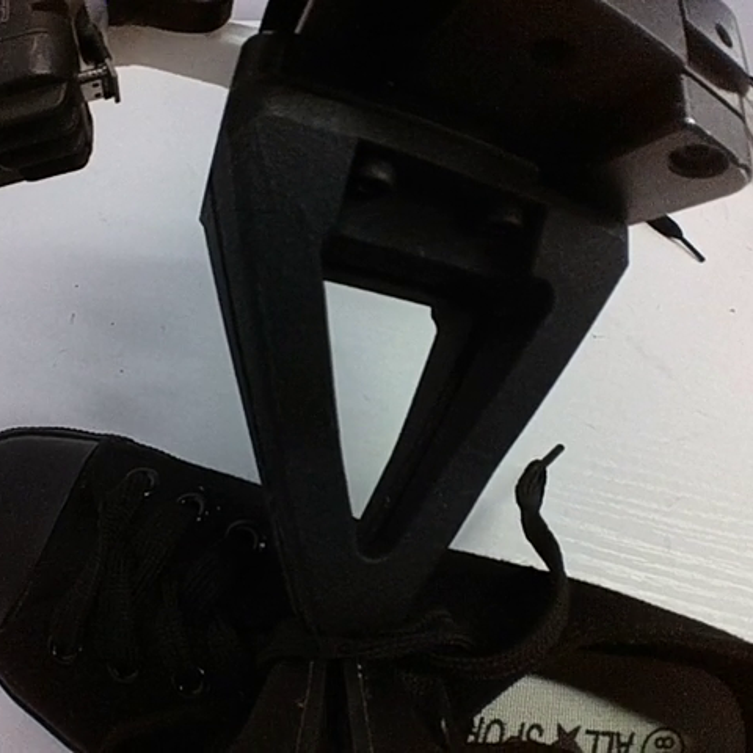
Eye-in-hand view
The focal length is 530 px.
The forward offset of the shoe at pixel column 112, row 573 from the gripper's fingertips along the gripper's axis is 0.015 metres.
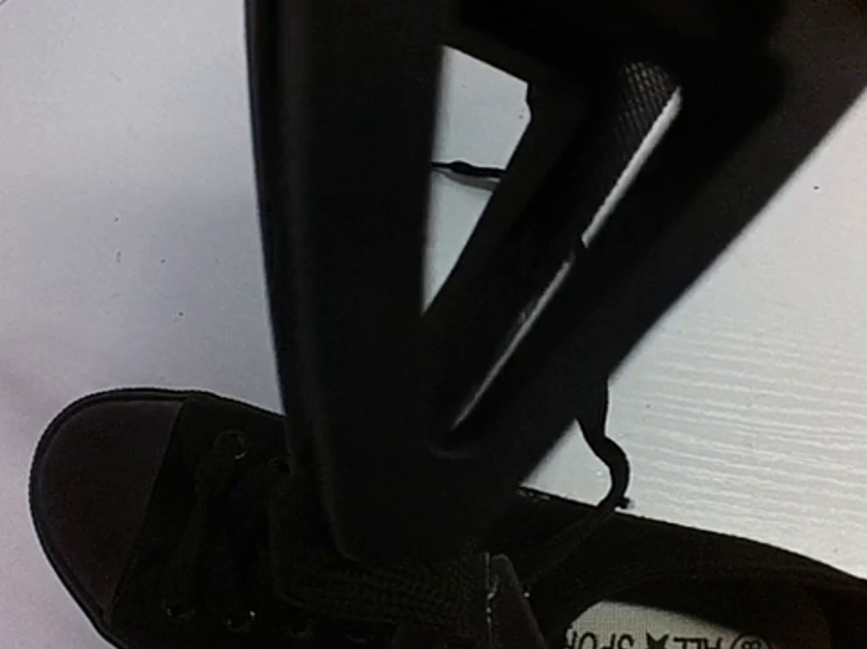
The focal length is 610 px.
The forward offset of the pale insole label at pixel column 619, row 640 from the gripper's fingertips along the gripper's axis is 0.022 metres.
